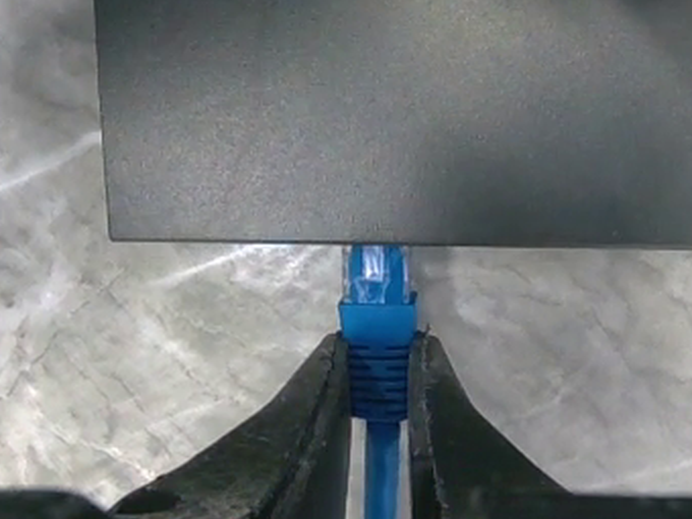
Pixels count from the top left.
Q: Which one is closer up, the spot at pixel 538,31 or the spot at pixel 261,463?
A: spot at pixel 261,463
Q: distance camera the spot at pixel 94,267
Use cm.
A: 16.3
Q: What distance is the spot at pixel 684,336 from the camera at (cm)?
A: 14.5
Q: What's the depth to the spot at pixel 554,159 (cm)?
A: 12.7
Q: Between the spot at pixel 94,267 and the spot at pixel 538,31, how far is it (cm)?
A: 9.7
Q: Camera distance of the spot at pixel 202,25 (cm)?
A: 13.6
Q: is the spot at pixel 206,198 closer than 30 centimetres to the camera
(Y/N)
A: Y
